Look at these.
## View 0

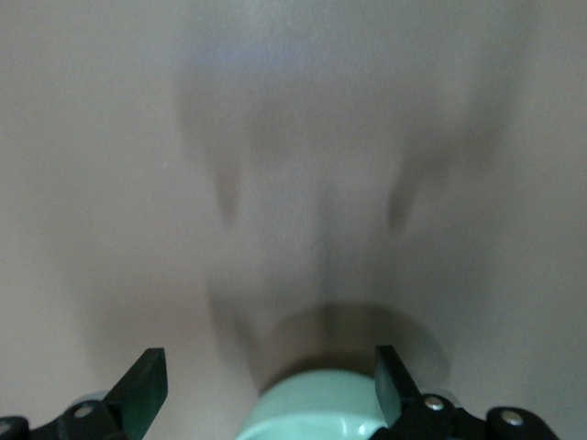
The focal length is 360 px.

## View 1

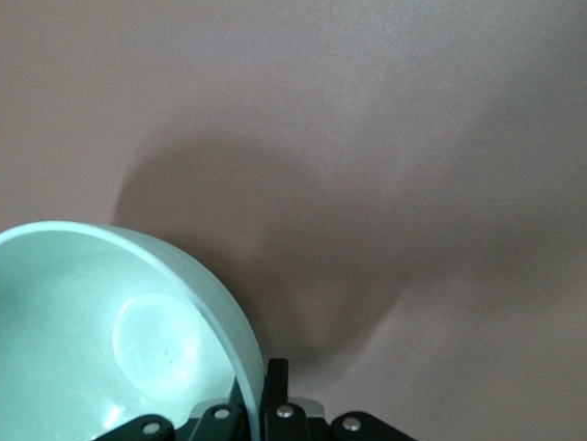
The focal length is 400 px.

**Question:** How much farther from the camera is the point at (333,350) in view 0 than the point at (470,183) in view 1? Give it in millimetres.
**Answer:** 77

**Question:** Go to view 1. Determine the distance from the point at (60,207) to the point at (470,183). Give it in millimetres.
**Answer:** 193

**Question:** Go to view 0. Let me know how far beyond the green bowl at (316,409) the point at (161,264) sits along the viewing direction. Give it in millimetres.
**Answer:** 37

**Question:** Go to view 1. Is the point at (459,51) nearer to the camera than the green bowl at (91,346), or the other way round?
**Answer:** point at (459,51)

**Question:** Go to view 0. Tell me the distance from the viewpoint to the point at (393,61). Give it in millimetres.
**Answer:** 159

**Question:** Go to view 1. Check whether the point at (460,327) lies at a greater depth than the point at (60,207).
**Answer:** No

